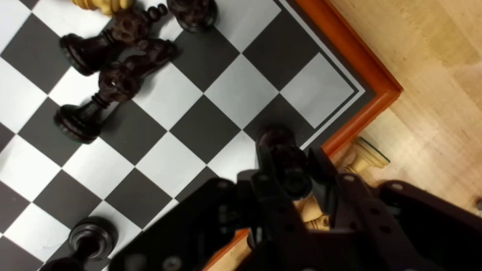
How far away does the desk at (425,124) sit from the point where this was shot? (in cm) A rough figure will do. Estimated at 24 cm.
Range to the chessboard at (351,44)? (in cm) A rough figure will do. 20 cm.
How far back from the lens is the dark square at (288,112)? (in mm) 211 mm from the camera.
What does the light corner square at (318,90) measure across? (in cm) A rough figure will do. About 4 cm.
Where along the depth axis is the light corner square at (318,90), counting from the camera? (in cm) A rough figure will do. That's 21 cm.
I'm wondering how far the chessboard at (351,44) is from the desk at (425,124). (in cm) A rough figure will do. That's roughly 10 cm.
